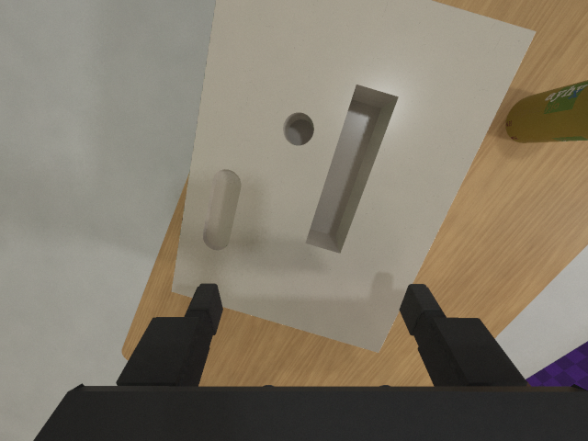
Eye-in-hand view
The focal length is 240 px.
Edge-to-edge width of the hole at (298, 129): 17 mm
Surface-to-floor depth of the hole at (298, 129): 28 mm
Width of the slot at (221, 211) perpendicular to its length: 18 mm
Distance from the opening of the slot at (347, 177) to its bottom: 33 mm
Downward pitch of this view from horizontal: 74 deg
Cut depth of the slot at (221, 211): 5 mm
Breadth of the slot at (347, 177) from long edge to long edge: 23 mm
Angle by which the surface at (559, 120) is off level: 90 deg
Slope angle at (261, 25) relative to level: 0 deg
